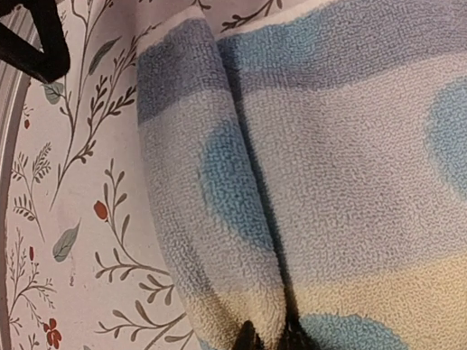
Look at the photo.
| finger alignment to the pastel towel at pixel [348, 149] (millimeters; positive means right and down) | [+25, -54] |
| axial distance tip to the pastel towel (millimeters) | 26 |
